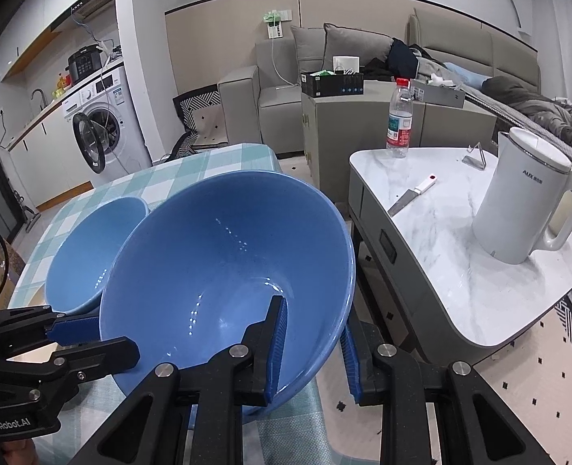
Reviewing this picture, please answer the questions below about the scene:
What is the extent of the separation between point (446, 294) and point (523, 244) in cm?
19.7

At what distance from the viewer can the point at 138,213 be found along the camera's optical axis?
0.264m

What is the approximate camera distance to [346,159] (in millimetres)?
767

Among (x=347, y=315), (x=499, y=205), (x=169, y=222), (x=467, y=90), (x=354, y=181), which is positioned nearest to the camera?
(x=347, y=315)

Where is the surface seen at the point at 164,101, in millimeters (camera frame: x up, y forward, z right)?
(960, 1483, -914)

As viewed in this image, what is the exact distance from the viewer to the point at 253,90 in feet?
3.711

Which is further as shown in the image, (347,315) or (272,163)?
(272,163)

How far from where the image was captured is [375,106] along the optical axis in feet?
2.103

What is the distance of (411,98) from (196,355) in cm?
69.0

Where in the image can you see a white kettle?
[530,201]

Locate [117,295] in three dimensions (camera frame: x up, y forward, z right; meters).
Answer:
(-0.043, 0.145, -0.123)

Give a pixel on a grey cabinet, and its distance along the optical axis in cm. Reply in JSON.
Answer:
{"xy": [360, 120], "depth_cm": 67.4}

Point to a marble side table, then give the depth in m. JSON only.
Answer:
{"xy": [441, 237], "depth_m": 0.398}

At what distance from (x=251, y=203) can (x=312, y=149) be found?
770 millimetres

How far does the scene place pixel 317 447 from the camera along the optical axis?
0.467ft

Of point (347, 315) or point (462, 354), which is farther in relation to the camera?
point (462, 354)

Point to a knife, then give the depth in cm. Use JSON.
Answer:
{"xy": [412, 193], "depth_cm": 49.4}

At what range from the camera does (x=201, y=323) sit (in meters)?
0.182

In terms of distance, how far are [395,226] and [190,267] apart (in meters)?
0.376

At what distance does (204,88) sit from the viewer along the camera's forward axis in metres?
1.700

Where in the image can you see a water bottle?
(401, 120)

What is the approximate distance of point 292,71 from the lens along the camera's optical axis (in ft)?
5.059
